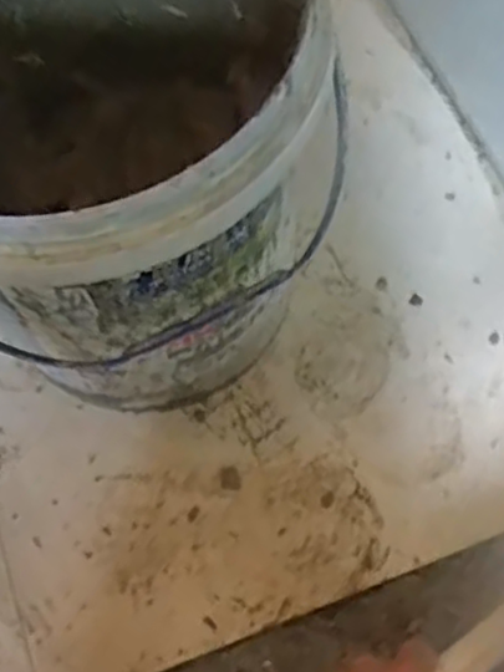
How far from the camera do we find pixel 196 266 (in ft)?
1.522

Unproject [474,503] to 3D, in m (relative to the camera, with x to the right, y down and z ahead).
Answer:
(0.170, 0.128, 0.626)

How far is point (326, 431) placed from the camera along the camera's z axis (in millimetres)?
648

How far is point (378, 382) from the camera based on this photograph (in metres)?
0.662

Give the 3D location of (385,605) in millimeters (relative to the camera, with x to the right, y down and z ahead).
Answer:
(99, 201, 611)

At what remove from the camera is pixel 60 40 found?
61.7cm

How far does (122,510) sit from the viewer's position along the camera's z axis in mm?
631

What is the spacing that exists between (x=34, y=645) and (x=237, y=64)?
449 millimetres

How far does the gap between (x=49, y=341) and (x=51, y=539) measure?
187mm

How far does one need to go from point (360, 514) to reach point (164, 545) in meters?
0.151

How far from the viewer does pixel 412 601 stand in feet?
1.998

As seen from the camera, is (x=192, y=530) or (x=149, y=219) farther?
(x=192, y=530)

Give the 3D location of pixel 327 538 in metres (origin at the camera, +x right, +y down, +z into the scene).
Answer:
(0.057, 0.153, 0.615)

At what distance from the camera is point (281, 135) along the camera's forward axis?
411 mm

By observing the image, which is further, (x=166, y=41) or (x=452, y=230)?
(x=452, y=230)

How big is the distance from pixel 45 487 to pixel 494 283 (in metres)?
0.410

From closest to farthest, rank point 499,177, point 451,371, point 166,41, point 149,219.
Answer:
point 149,219, point 166,41, point 451,371, point 499,177

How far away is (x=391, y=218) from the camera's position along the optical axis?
28.58 inches

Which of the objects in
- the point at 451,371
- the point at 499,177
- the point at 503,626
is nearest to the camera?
the point at 503,626

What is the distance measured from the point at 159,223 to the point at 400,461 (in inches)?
12.99

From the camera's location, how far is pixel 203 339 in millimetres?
557

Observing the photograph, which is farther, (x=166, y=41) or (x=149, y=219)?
(x=166, y=41)

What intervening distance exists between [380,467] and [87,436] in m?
0.235
